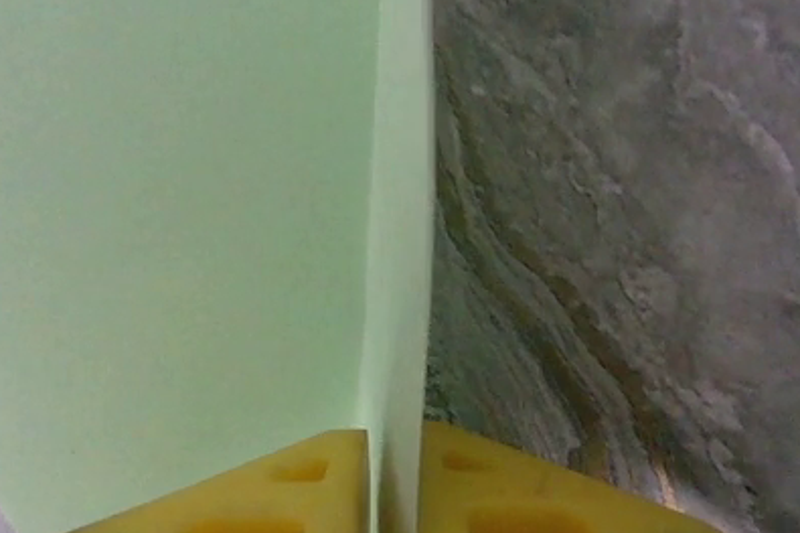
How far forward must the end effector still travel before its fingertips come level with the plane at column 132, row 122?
0.073 m

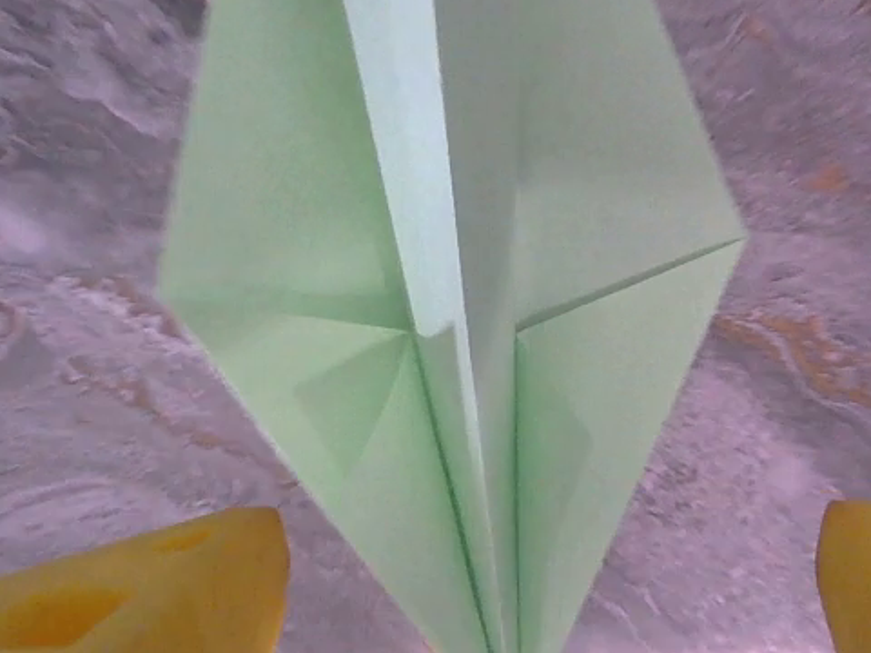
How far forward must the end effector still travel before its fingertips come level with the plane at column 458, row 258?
0.050 m

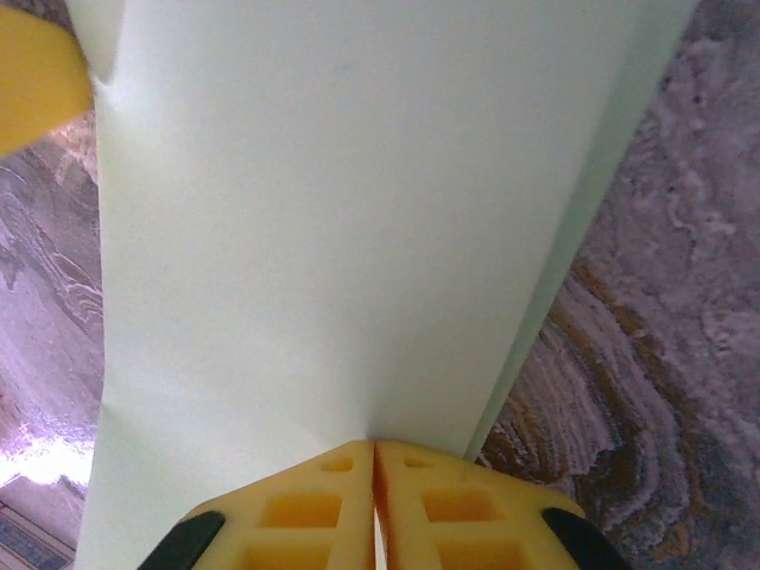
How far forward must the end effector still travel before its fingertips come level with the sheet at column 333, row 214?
0.005 m

